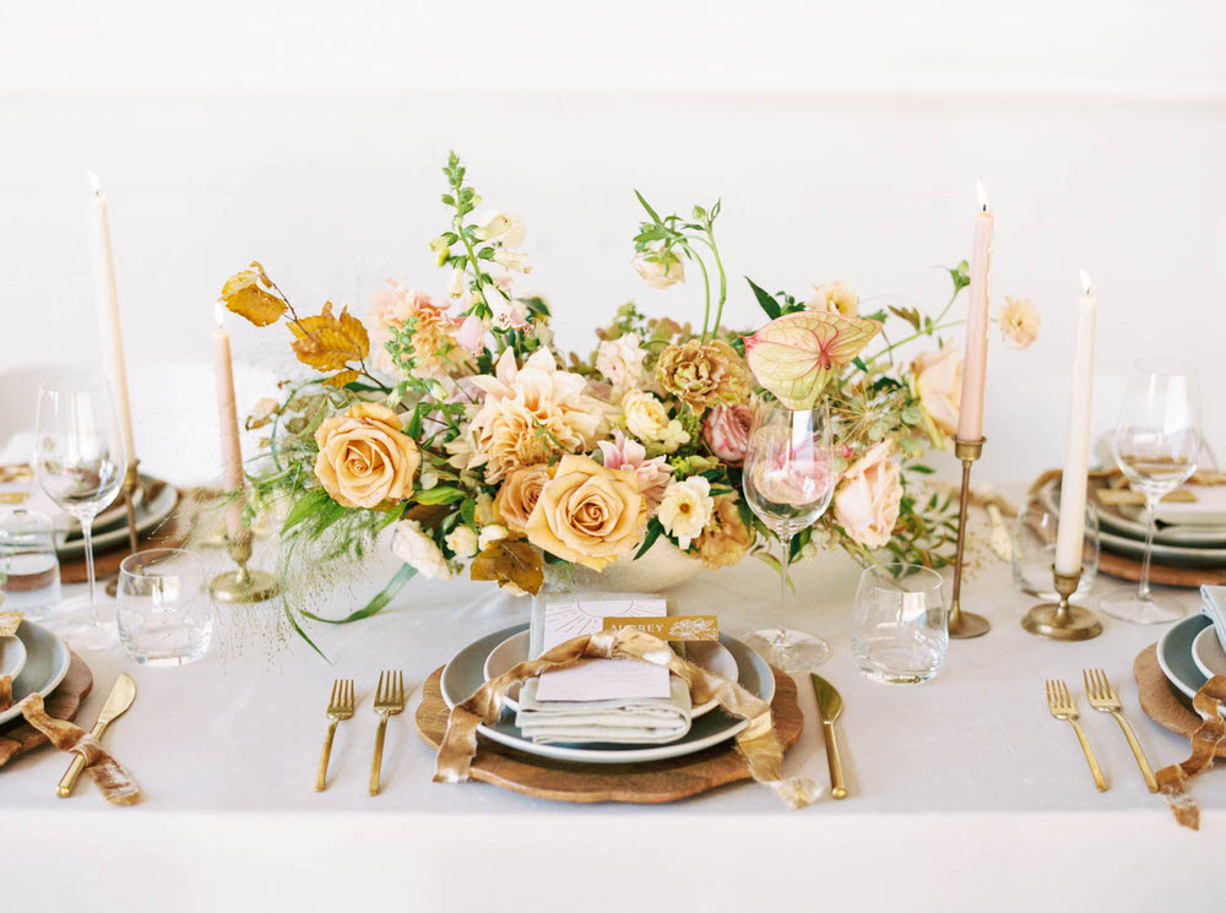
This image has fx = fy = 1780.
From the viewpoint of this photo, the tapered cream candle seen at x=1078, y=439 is 1.63 m away.
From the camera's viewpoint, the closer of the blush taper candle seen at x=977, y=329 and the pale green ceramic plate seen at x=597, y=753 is the pale green ceramic plate.
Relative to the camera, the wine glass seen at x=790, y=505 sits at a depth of 1.57 m.
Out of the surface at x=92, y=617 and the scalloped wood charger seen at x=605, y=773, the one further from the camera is the surface at x=92, y=617.
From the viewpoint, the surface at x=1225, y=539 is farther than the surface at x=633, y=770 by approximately 0.39 m.
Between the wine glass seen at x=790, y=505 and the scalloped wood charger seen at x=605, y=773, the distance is 0.31 m.
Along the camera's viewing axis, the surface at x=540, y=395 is 1.58 m out.
